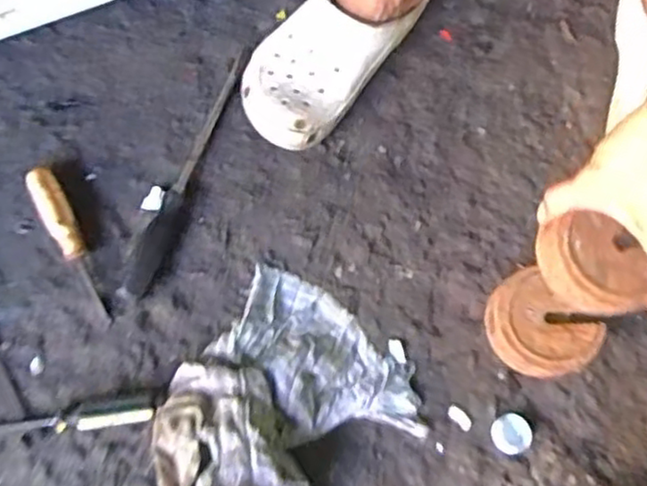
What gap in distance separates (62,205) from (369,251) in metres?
0.300

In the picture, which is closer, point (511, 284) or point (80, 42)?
point (511, 284)

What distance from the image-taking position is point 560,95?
76.2 centimetres

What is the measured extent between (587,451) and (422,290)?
209 mm

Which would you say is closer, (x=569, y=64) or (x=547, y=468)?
(x=547, y=468)

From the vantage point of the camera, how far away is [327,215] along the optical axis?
2.313 feet

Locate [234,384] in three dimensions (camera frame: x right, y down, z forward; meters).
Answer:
(-0.079, 0.125, 0.617)

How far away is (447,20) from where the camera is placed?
0.782 m

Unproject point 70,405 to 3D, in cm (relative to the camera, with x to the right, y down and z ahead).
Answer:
(-23.0, 14.8, 63.0)

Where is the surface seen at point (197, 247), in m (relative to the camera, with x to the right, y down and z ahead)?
(-0.123, 0.004, 0.681)

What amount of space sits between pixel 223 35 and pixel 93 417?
41.0 centimetres

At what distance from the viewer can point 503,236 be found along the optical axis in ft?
2.318

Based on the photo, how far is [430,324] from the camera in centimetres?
67.8

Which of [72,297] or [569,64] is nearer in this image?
[72,297]

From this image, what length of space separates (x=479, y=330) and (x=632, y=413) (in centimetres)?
15.8

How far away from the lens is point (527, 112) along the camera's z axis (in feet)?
2.489

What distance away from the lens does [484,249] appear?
0.701 m

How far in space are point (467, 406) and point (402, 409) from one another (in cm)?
6.3

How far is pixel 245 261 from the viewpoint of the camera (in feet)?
2.253

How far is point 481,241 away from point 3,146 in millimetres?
493

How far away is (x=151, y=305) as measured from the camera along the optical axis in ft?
2.172
